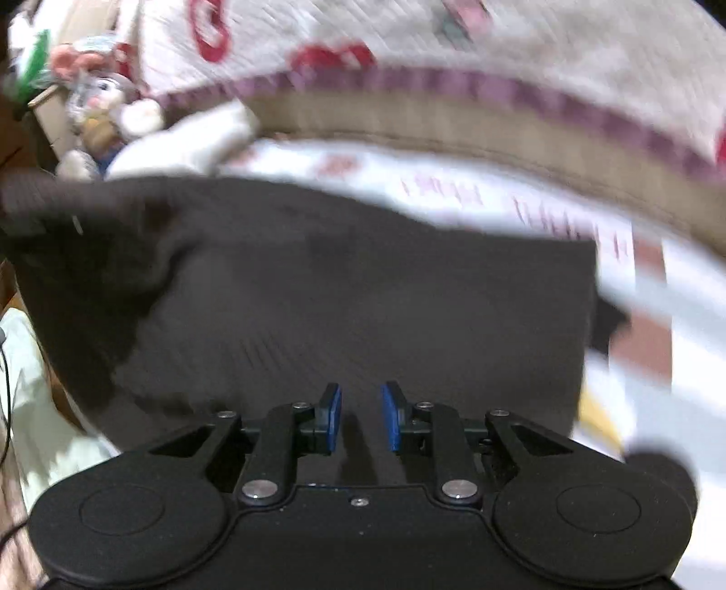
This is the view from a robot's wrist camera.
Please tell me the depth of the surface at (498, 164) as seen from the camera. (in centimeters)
35.3cm

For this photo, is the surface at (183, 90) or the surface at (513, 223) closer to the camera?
the surface at (513, 223)

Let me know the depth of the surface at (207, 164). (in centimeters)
47.0cm

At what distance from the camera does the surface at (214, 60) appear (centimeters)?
48.6cm

